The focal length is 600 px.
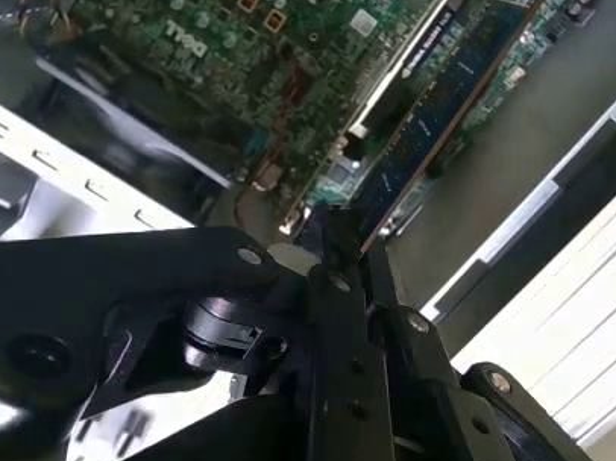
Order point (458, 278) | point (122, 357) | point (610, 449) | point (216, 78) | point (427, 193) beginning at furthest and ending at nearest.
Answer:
point (610, 449) → point (427, 193) → point (216, 78) → point (458, 278) → point (122, 357)

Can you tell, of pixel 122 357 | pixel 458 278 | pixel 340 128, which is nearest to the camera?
pixel 122 357

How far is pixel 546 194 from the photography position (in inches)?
9.82

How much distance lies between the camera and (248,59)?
1.235 ft

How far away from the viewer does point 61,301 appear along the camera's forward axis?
8.0 cm

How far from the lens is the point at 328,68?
1.241 feet

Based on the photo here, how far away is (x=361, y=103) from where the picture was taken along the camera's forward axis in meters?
0.315

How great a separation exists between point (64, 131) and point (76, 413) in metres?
0.200

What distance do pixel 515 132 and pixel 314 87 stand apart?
0.411 feet

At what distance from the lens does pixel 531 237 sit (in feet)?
0.833

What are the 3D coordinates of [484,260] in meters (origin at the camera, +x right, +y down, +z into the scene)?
(0.078, 0.013, 0.262)

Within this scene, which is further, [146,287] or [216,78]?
[216,78]

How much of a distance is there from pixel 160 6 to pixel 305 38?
0.286ft

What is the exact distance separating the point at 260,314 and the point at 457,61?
8.4 cm

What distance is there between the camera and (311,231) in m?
0.152

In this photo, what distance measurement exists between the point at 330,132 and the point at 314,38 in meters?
0.068

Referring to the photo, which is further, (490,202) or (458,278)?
(490,202)

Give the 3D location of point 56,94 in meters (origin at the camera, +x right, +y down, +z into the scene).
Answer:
(-0.102, -0.055, 0.250)

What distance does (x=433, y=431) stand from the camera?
0.089 m

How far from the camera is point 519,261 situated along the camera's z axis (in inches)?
10.17

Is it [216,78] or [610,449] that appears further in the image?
[610,449]

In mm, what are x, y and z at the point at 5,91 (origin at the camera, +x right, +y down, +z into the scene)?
(-120, -55, 245)

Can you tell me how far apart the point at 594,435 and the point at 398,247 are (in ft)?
0.945
